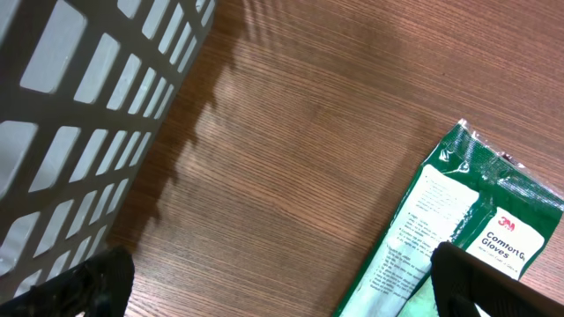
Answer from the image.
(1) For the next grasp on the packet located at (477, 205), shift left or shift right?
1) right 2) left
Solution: 1) right
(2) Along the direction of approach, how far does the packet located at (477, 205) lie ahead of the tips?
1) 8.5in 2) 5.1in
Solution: 2) 5.1in
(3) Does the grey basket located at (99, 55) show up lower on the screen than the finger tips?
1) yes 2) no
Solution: 2) no
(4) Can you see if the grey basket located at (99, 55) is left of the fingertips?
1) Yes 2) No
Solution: 1) Yes
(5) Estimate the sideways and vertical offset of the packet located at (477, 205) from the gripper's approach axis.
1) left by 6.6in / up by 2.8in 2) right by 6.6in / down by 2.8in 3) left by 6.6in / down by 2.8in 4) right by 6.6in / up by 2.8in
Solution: 2) right by 6.6in / down by 2.8in
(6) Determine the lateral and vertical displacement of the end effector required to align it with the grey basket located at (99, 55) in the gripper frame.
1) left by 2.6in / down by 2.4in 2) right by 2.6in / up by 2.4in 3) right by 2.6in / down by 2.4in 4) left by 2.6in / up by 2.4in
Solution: 4) left by 2.6in / up by 2.4in
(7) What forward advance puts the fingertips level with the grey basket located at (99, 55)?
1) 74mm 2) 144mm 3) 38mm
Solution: 3) 38mm
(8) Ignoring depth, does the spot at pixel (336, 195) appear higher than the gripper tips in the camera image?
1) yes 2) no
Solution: 1) yes
